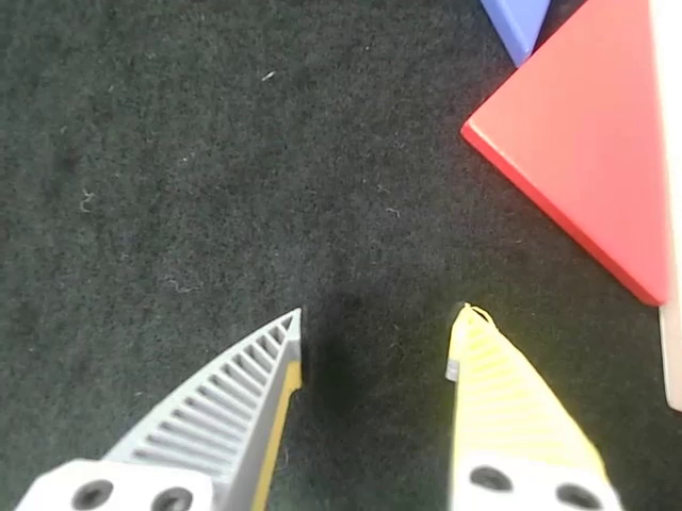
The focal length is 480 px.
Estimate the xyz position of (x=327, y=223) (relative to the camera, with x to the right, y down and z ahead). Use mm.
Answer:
(0, -7, 137)

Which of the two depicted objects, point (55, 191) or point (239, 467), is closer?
point (239, 467)

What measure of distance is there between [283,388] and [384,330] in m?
0.038

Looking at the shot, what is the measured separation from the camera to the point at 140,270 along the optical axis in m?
0.138

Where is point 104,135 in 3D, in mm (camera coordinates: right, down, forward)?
(-65, -33, 141)

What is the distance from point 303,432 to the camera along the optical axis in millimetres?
133

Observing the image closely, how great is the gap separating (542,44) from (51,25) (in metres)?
0.144

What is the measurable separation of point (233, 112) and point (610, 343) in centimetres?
12.2

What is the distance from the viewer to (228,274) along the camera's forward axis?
0.449ft

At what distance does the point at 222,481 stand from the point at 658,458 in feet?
0.387

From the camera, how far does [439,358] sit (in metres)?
0.132

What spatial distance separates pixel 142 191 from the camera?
14.0 cm

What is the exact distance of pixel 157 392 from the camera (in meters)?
0.135

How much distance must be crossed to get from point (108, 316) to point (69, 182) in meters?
0.041

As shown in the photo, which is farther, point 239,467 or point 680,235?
point 680,235

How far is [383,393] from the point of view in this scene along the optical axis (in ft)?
0.435

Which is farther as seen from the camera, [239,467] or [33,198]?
[33,198]

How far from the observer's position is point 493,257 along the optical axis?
134 mm

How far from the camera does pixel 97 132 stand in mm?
142

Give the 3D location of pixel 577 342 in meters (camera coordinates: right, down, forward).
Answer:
(0.067, 0.025, 0.131)

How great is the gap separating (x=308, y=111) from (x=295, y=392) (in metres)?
0.079
